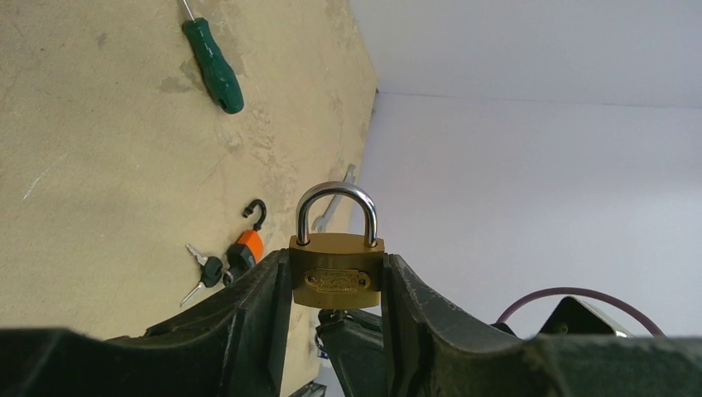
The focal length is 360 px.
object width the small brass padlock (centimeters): 3.5
